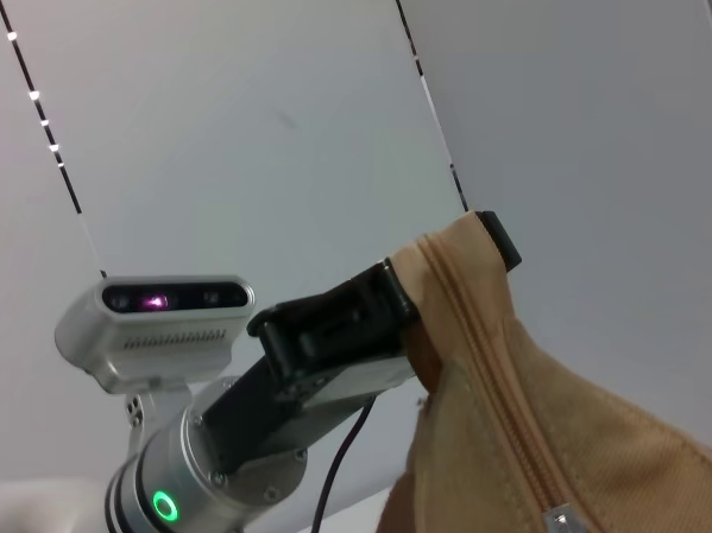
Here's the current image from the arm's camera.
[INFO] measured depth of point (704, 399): 0.62 meters
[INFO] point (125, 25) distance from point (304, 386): 0.61 meters
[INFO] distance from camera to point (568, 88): 0.64 meters
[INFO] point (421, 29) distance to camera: 0.79 meters
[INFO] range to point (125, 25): 0.73 meters
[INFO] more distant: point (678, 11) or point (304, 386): point (678, 11)
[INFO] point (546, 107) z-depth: 0.67 meters
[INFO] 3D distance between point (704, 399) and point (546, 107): 0.29 meters
